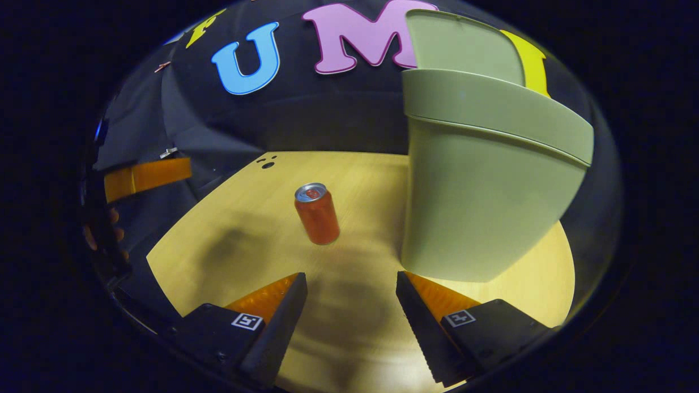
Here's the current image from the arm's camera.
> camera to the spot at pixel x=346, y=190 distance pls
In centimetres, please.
46.5 centimetres.
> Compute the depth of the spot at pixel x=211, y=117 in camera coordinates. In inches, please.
20.6 inches.
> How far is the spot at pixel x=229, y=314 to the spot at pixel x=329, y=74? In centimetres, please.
56.4 centimetres.
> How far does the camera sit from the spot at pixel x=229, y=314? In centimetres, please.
6.0 centimetres.
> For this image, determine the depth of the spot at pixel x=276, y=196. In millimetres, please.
494 millimetres.
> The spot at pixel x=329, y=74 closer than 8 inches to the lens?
No.
